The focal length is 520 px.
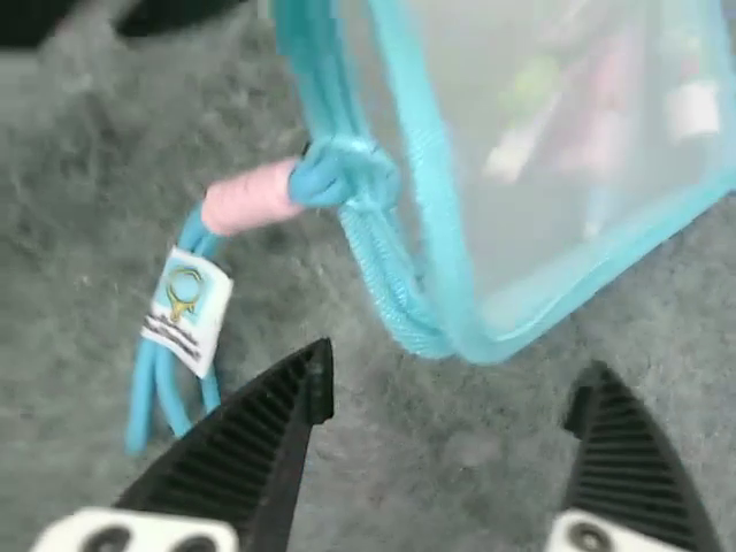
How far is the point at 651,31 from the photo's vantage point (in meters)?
0.237

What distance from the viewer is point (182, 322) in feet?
0.486

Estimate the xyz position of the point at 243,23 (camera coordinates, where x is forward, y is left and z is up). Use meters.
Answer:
(0.194, 0.051, 0.094)

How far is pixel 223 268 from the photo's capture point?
0.190 metres

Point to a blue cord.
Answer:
(155, 391)

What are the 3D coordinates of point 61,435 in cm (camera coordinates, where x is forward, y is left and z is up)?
(17.5, 10.7, -5.4)

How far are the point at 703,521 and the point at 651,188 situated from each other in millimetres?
190

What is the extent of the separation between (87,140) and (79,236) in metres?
0.033

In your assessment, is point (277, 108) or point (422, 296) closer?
point (422, 296)

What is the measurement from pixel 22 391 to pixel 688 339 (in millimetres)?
274

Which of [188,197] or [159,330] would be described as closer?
[159,330]

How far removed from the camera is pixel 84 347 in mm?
178

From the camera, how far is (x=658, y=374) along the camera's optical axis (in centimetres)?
24.0

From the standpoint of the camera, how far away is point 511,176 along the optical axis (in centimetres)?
20.9

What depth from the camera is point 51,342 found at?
0.175m

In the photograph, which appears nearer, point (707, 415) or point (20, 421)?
point (20, 421)

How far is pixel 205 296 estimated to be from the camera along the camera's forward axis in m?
0.145

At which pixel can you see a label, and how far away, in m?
(184, 305), 0.148 m

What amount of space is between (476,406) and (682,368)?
106 millimetres
